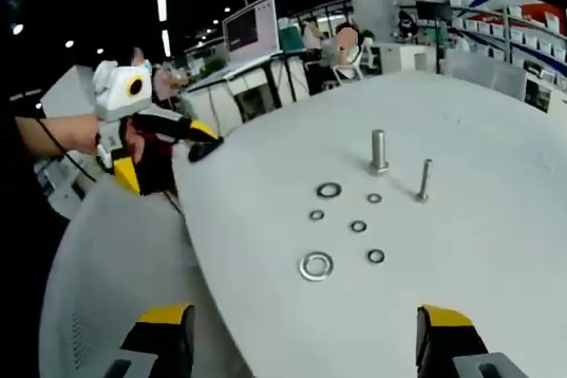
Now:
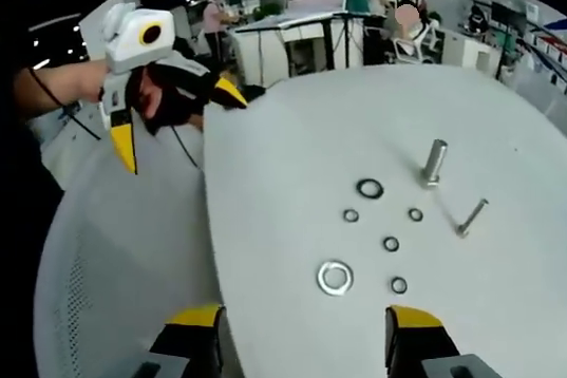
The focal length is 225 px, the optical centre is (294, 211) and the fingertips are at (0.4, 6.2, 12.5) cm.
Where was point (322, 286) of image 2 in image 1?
[305, 276]
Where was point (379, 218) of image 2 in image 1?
[342, 209]
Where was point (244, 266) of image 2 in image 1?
[232, 278]
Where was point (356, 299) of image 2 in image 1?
[339, 280]
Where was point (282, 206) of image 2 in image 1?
[256, 223]
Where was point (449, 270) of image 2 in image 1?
[418, 232]
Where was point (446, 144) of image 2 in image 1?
[382, 131]
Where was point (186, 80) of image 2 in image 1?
[165, 126]
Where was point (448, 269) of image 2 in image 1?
[417, 231]
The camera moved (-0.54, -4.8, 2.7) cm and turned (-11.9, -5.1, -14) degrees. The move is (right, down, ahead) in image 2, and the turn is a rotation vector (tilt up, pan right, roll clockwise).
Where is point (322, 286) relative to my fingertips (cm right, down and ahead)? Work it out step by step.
Match in image 1: (305, 276)
Lens distortion: small
Corrected for the turn = (305, 276) rotated by (11.9, 5.1, 14) degrees = (314, 231)
Parallax in y = 231 - 286 = -55 px
Pixels from centre = 231 - 211 = 20 px
Depth = (focal length * move down - pixels from centre * move ahead) / parallax = (225 * (-4.8) - 20 * 2.7) / (-55) = (-1080 - 54) / (-55) = -1134 / (-55) = 20.6 cm
Right of the camera ~ 2.6 cm
Down from the camera ~ 7.2 cm
From the fingertips = (right, down, depth) - fingertips = (2.6, 7.2, 20.6) - (0.4, 6.2, 12.5) = (2.2, 1.0, 8.1) cm
If I closed now, would that point be between the fingertips? no
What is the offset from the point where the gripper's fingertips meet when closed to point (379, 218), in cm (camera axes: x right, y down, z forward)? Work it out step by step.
Match in image 1: (342, 209)
Lens distortion: small
Corrected for the turn = (342, 209) rotated by (11.9, 5.1, 14) degrees = (369, 176)
Parallax in y = 176 - 218 = -42 px
Pixels from centre = 176 - 211 = -35 px
Depth = (focal length * move down - pixels from centre * move ahead) / parallax = (225 * (-4.8) - (-35) * 2.7) / (-42) = (-1080 - (-94.5)) / (-42) = -985.5 / (-42) = 23.5 cm
Right of the camera ~ 9.3 cm
Down from the camera ~ 0.7 cm
From the fingertips = (right, down, depth) - fingertips = (9.3, 0.7, 23.5) - (0.4, 6.2, 12.5) = (8.9, -5.5, 11.0) cm
If I closed now, would that point be between the fingertips? no
